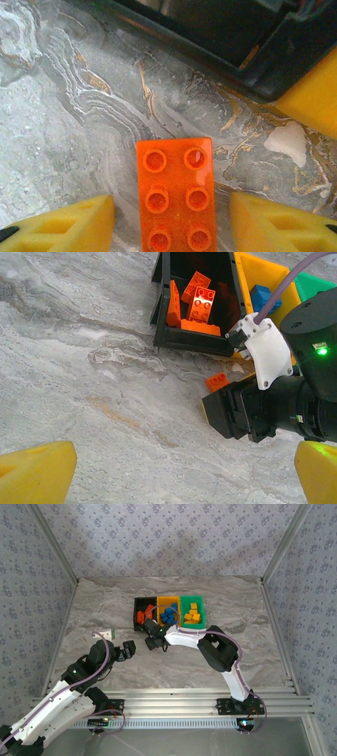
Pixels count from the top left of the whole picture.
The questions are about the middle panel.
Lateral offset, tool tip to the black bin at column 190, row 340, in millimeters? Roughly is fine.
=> right 8
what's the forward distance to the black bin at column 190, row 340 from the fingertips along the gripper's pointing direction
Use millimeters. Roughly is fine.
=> 224
